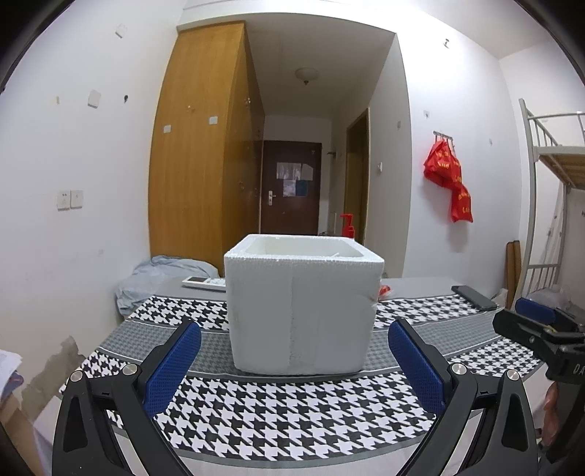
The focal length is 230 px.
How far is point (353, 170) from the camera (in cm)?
275.9
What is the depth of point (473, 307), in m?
0.450
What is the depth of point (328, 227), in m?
3.882
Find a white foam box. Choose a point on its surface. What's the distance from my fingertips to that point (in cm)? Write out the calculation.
Where the fingertips would meet: at (293, 313), depth ≈ 13.1 cm
White foam box: at (303, 296), depth ≈ 24.2 cm
Ahead = object depth − fingertip depth = 24.2 − 13.1 = 11.1 cm
Right of the fingertips ≈ 1.0 cm
Down from the fingertips ≈ 1.1 cm
Distance = √(ahead² + right² + down²) = √(11.1² + 1.0² + 1.1²) = 11.2 cm
